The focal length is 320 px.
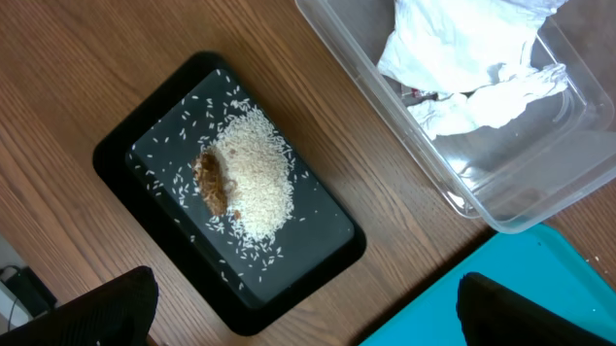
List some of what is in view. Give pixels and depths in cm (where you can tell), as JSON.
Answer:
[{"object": "clear tub", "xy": [454, 191]}, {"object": "napkin", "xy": [463, 55], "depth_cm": 30.3}]

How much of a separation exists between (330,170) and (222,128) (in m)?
0.132

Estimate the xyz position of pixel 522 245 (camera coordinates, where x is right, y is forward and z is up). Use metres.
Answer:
(0.241, 0.351, -0.082)

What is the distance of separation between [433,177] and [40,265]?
0.495 m

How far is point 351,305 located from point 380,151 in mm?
187

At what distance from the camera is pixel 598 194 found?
1.123ft

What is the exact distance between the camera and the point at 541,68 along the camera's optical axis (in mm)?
327

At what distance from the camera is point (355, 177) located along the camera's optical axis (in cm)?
35.8

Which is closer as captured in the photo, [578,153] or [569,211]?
[578,153]

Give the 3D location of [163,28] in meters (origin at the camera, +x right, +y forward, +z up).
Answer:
(-0.162, 0.353, 0.162)

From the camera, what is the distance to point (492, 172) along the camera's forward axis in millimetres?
345

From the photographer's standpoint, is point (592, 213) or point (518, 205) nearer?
point (518, 205)

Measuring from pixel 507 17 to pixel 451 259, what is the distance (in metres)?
0.257

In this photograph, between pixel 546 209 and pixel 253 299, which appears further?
pixel 253 299

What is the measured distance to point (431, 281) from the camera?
366 millimetres

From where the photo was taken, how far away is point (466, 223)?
1.166ft

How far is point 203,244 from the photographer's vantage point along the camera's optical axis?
0.377m

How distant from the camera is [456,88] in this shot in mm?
307
